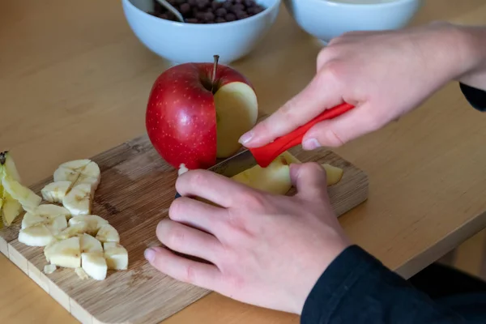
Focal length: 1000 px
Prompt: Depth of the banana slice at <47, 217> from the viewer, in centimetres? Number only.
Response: 75.8

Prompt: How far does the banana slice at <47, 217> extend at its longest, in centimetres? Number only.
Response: 3.6

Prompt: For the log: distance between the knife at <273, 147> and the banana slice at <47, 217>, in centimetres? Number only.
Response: 18.1

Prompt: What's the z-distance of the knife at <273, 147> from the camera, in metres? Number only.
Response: 0.779

